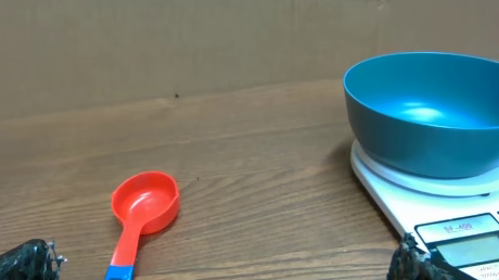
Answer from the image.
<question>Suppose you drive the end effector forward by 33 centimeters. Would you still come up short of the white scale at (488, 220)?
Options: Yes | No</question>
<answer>No</answer>
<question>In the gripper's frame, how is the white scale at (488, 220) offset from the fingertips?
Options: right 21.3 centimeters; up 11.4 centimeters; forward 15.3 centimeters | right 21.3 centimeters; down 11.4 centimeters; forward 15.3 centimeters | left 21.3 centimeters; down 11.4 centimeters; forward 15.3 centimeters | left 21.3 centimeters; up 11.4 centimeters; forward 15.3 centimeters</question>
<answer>right 21.3 centimeters; down 11.4 centimeters; forward 15.3 centimeters</answer>
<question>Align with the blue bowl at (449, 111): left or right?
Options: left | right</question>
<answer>right</answer>
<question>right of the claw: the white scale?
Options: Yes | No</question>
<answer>Yes</answer>
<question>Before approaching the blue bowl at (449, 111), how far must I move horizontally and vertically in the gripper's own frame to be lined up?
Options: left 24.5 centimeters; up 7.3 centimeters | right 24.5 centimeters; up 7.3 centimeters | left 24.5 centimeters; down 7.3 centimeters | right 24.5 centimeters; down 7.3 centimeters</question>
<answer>right 24.5 centimeters; down 7.3 centimeters</answer>
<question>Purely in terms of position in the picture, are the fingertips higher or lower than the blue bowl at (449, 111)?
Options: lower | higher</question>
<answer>lower</answer>
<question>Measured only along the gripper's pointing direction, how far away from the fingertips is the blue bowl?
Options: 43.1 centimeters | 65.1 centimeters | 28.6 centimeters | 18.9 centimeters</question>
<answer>28.6 centimeters</answer>
